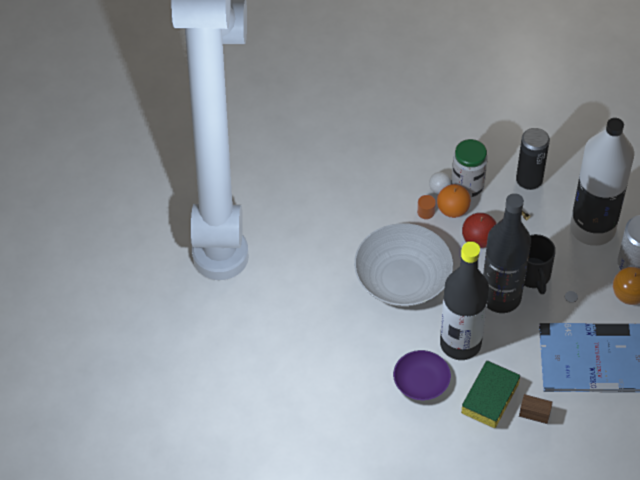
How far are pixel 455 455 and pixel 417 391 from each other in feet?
0.456

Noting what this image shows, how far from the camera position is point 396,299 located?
2896 mm

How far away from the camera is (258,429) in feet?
9.047

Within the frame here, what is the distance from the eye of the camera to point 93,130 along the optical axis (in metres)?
3.143

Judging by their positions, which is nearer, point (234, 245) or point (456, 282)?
point (456, 282)

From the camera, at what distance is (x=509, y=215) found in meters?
2.672

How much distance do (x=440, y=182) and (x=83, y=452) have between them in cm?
84.5

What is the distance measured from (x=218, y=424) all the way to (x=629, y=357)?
74.3 centimetres

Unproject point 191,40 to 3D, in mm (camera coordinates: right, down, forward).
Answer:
(-210, -326, 2571)

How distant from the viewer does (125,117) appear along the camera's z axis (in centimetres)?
316.0

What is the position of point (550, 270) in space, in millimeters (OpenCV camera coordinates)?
(423, 56, 2887)

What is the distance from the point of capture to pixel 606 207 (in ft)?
9.391

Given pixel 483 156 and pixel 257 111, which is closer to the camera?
pixel 483 156

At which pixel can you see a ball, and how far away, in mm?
(439, 181), 3006 mm

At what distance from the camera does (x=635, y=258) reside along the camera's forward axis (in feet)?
9.404

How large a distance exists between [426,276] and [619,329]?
1.199ft

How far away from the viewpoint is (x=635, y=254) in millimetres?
2857

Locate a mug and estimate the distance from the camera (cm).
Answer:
(540, 263), 285.0 cm

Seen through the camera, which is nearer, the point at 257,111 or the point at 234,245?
the point at 234,245
